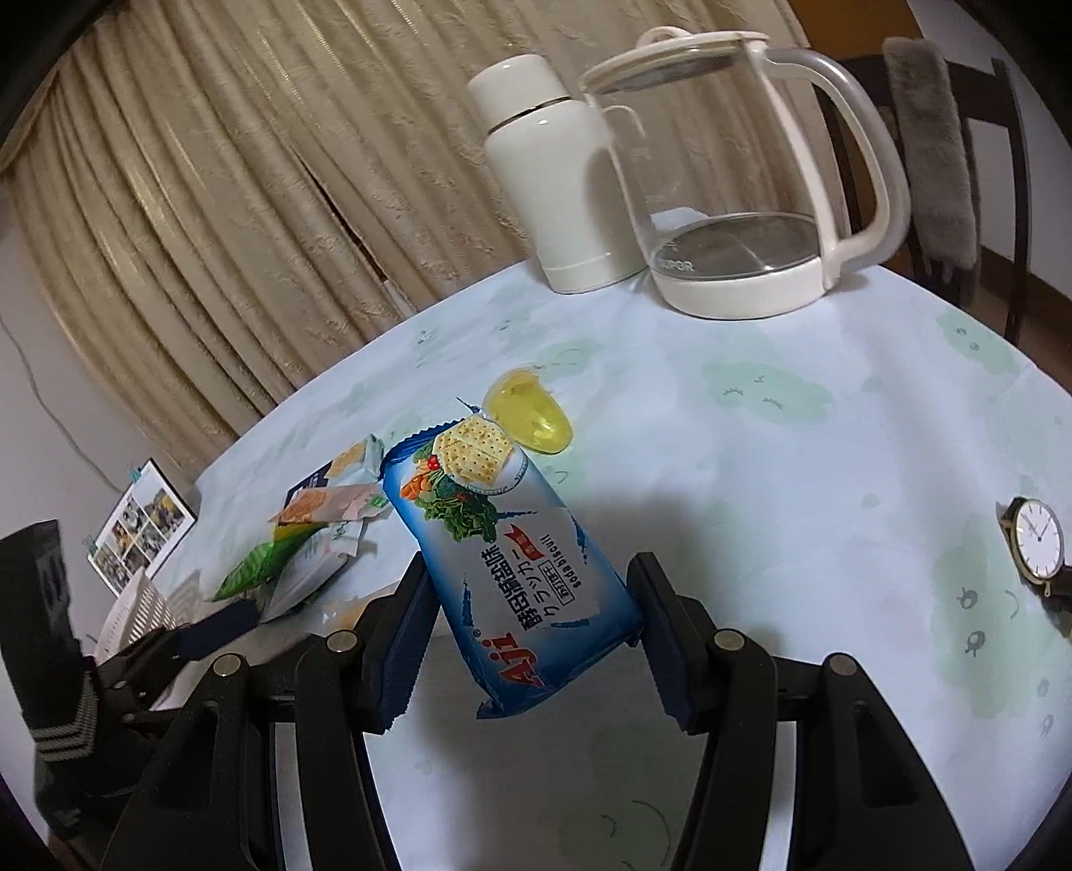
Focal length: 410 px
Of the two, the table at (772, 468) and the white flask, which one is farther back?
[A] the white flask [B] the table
A
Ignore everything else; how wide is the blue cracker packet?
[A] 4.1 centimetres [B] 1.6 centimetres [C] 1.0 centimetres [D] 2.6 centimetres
A
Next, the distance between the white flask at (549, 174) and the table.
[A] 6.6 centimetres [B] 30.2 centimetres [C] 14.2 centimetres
B
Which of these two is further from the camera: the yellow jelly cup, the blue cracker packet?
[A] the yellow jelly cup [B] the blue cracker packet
A
